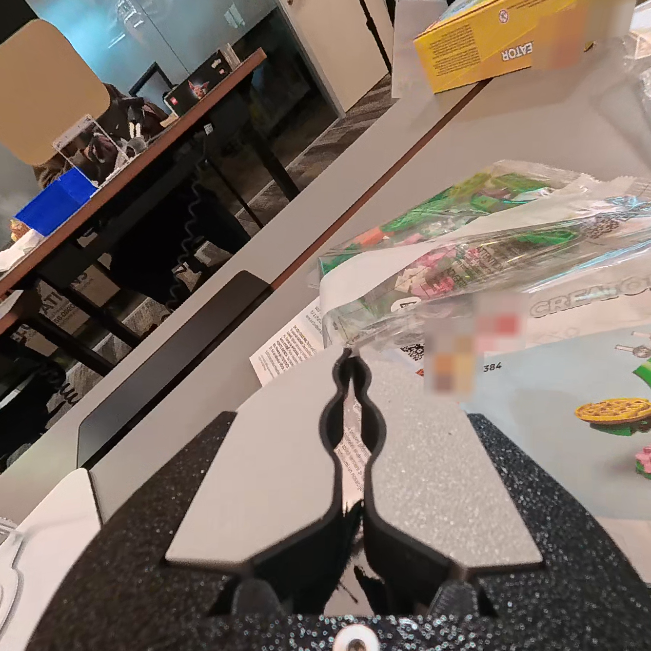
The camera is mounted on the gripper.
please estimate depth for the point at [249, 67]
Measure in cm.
150.0 centimetres
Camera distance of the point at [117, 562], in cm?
6.1 centimetres
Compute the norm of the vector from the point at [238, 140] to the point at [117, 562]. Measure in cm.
406.9 centimetres
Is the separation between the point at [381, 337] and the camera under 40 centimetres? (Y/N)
Y
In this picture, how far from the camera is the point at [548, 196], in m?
0.223 metres
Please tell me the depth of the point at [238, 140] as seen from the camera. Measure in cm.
373.5 centimetres
